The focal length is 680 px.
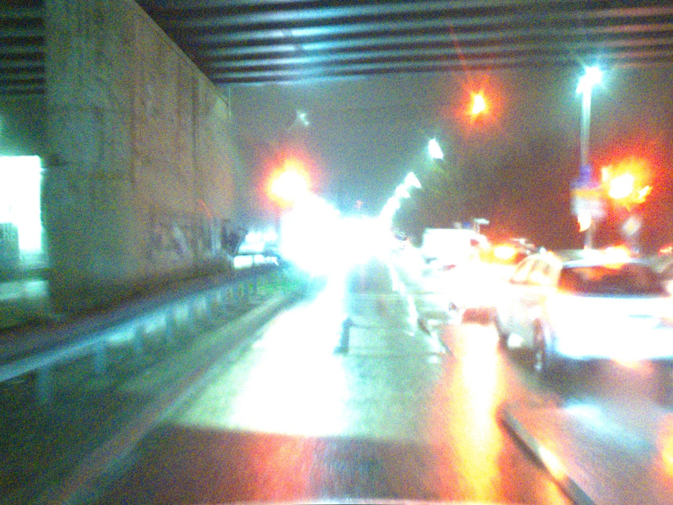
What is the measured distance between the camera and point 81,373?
7091 millimetres

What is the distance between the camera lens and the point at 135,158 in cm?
969

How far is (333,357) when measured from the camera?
8.95m

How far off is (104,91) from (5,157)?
182ft

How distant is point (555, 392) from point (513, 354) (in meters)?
2.11

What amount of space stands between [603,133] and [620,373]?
34628 mm

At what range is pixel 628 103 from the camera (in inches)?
1509

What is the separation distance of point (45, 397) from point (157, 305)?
227 centimetres

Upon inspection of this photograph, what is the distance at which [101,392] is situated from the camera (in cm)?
629

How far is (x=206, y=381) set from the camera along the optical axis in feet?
24.7

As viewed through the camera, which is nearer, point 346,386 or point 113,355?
point 346,386

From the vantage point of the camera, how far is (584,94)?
128 ft

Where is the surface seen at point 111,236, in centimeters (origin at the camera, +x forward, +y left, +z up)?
(935, 309, 21)

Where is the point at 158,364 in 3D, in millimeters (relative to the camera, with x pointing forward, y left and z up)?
(7566, 1976, -1181)

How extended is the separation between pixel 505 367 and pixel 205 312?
6.66m

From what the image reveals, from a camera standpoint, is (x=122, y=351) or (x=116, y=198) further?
(x=116, y=198)

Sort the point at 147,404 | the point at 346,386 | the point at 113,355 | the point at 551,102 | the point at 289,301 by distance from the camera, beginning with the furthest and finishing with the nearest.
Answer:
the point at 551,102 → the point at 289,301 → the point at 113,355 → the point at 346,386 → the point at 147,404

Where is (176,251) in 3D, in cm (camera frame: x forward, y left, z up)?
(1192, 281, 1)

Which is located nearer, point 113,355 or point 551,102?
point 113,355

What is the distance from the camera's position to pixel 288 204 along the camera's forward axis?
2347cm

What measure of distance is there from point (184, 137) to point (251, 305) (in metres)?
3.69

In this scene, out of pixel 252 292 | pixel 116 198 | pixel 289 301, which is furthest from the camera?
pixel 252 292

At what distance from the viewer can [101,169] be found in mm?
9310
